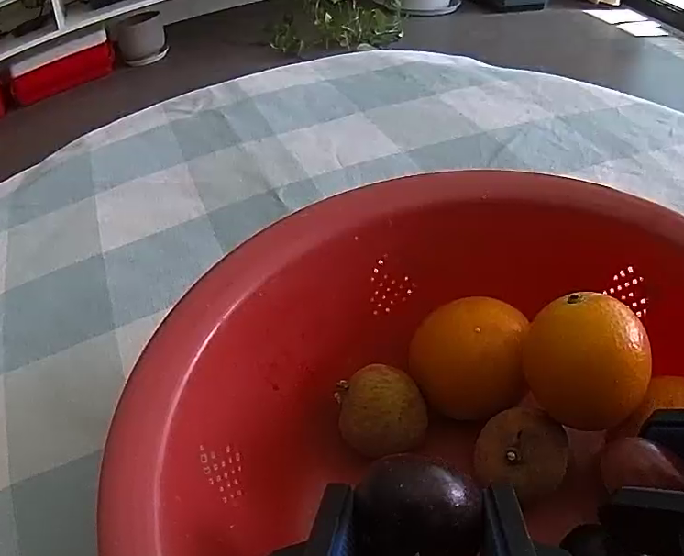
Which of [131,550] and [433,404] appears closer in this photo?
[131,550]

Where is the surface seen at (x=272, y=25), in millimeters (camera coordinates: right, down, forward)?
(-264, -898, 1862)

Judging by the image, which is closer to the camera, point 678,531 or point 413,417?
point 678,531

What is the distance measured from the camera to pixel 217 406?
138 mm

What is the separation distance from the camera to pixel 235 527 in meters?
0.129

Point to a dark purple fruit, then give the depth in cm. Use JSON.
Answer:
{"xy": [417, 519], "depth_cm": 9.9}

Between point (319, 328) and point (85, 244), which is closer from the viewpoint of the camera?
point (319, 328)

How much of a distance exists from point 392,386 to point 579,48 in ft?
6.378

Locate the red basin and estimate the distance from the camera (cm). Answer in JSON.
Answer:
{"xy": [215, 414], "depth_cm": 13.7}

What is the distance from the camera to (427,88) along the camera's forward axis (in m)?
0.358

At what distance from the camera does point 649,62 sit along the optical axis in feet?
5.451

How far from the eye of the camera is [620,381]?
131mm

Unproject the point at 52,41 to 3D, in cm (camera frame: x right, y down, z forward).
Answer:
(-95.8, -79.4, 156.8)

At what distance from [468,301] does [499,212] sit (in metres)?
0.032

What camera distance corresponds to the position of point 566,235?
17.4 centimetres

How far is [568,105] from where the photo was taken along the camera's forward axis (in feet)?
1.118

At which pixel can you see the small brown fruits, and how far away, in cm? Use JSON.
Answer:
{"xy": [385, 409], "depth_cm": 15.6}

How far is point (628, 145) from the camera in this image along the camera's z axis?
12.00 inches

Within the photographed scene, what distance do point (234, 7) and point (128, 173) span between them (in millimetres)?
2044

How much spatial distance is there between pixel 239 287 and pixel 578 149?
23.3 cm

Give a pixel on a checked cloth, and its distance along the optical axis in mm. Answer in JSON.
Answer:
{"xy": [5, 285], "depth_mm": 244}
